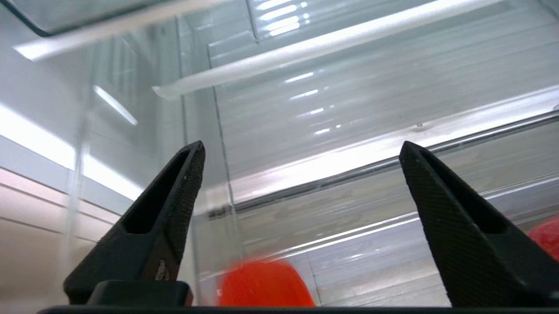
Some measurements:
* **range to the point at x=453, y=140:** 0.30 meters.
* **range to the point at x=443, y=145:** 0.30 meters.
